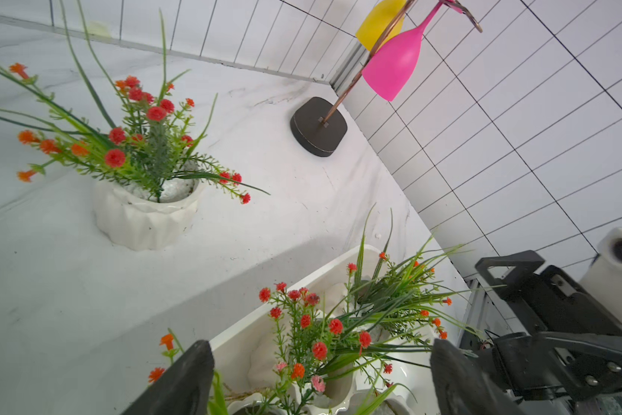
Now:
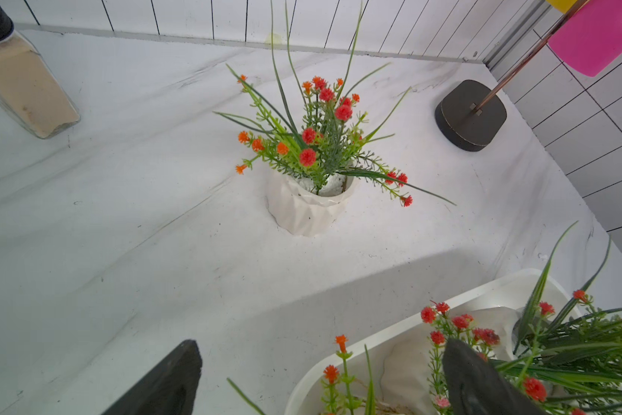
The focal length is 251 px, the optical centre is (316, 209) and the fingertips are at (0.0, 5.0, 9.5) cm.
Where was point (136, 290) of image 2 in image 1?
out of view
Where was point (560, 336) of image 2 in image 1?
[378, 290]
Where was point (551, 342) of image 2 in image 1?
[373, 296]
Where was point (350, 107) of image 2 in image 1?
[169, 110]
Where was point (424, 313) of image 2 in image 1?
[261, 294]
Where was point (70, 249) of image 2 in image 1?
out of view
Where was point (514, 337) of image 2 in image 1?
[352, 300]
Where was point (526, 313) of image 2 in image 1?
[356, 278]
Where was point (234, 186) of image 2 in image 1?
[39, 202]
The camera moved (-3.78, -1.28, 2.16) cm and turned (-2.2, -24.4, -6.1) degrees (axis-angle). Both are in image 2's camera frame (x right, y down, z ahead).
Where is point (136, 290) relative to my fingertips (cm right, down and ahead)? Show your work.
In image 1: out of view, so can't triangulate
Depth ≈ 22.2 cm
Right of the camera ≈ -16.0 cm
Down from the camera ≈ 6.8 cm
Offset = (right, down, depth) - fingertips = (-16.0, 6.8, 22.2) - (0.0, 5.0, 9.5) = (-16.0, 1.8, 12.7) cm
Would closing now pinch that exact spot? no
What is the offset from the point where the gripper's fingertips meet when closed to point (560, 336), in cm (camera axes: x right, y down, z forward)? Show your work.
In image 1: (378, 290)
Lens distortion: small
With the camera's turn undone = (378, 290) rotated by (2.2, 24.4, 6.1) degrees = (500, 310)
Disparity in x = 500 - 560 = -60 px
Pixels from centre = 500 - 316 = 184 px
Depth = (focal length × move right - pixels from centre × move ahead) / disparity = (251 × (-3.78) - 184 × 2.16) / (-60) = (-948.78 - 397.44) / (-60) = -1346.22 / (-60) = 22.4 cm
Right of the camera ≈ 21.8 cm
Down from the camera ≈ 10.7 cm
Offset = (right, down, depth) - fingertips = (21.8, 10.7, 22.4) - (0.0, 5.0, 9.5) = (21.8, 5.7, 12.9) cm
Would closing now pinch that exact spot? no
